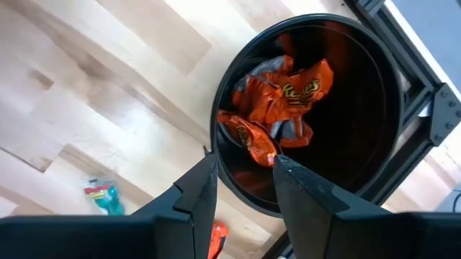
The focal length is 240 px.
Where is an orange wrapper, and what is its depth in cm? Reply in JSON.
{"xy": [247, 132], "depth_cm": 23.1}
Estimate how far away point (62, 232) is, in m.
0.033
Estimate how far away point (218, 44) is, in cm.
25.0
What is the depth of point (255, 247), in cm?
31.3
